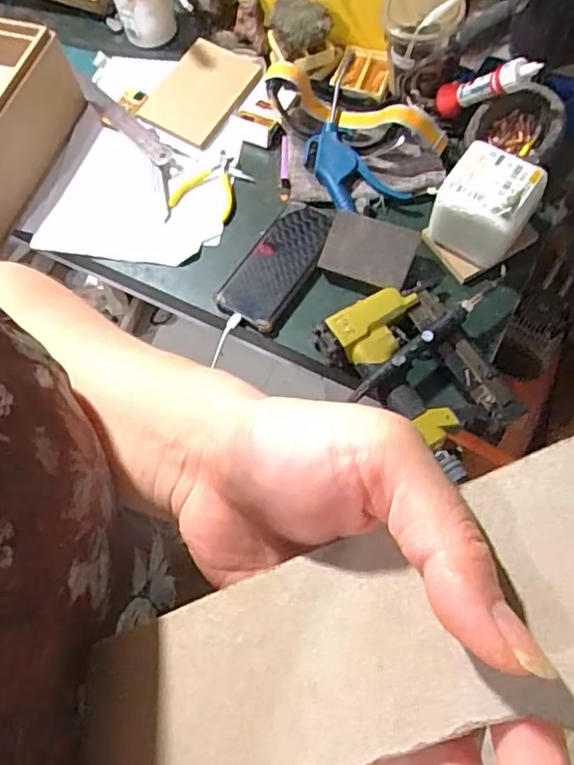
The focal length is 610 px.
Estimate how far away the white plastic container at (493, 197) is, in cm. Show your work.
Opposite edges: (514, 155), (457, 255)
Actual span across the view ≈ 12.4 cm
Span in the image = √((514 − 457)² + (255 − 155)²) = 115 px
Distance = focal length × actual span / span in the image = 610 × 12.4 / 115 = 65.8 cm
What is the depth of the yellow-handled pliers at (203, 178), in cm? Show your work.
Opposite edges: (225, 153), (169, 211)
Actual span across the view ≈ 10.0 cm
Span in the image = √((225 − 169)² + (211 − 153)²) = 81 px
Distance = focal length × actual span / span in the image = 610 × 10.0 / 81 = 75.3 cm
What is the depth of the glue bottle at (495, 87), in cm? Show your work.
Opposite edges: (434, 108), (544, 64)
Actual span across the view ≈ 13.3 cm
Span in the image = √((544 − 434)² + (108 − 64)²) = 118 px
Distance = focal length × actual span / span in the image = 610 × 13.3 / 118 = 68.8 cm
